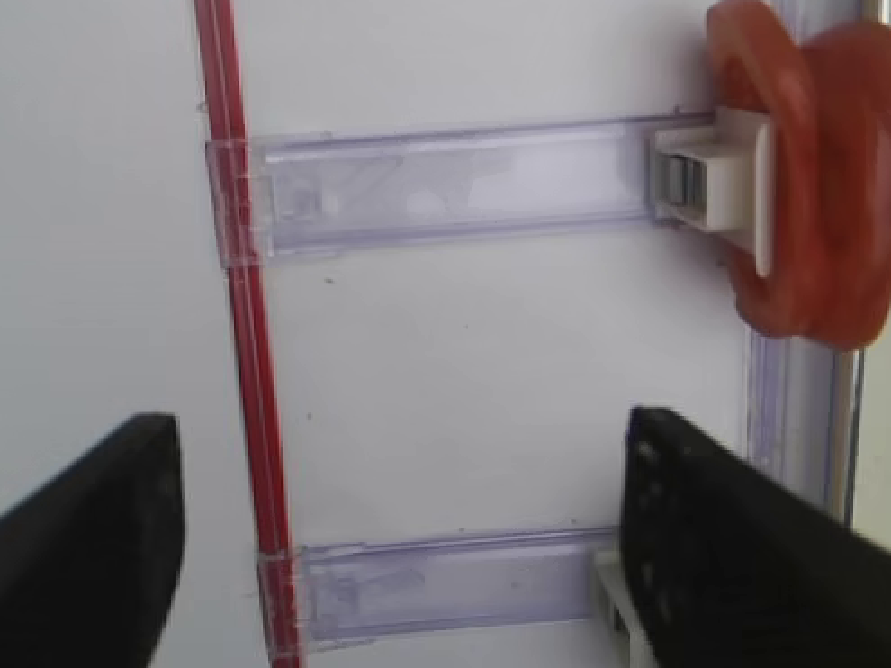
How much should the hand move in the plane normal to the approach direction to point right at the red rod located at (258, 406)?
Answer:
The alignment correction needed for the red rod located at (258, 406) in the gripper's own frame is 0.045 m left and 0.077 m down.
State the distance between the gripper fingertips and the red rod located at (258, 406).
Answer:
The fingertips are 0.174 m from the red rod located at (258, 406).
